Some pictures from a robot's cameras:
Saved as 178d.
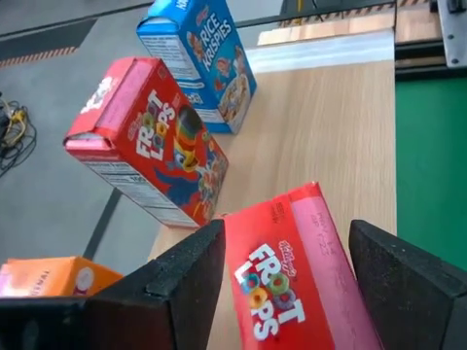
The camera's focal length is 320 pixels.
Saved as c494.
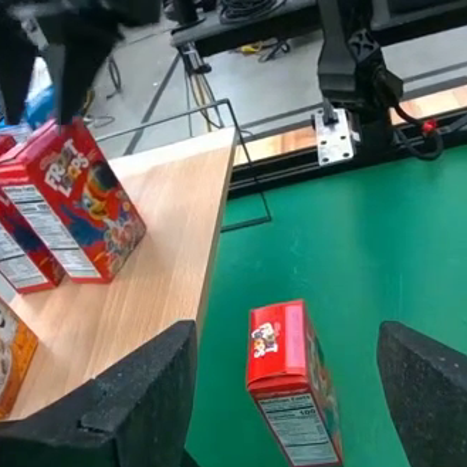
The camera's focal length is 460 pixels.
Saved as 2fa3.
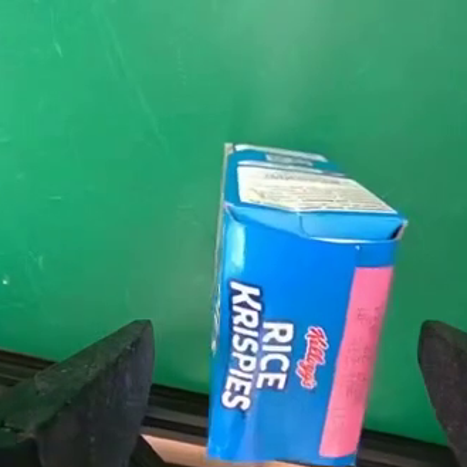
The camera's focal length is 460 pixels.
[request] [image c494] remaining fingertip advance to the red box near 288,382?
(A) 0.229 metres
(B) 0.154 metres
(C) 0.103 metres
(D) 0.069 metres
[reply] B
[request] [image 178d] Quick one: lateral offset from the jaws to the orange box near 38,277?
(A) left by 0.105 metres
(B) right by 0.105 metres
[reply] A
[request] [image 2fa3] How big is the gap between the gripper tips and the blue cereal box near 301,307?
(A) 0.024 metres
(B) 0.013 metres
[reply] B
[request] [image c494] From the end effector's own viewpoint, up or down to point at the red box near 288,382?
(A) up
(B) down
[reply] B
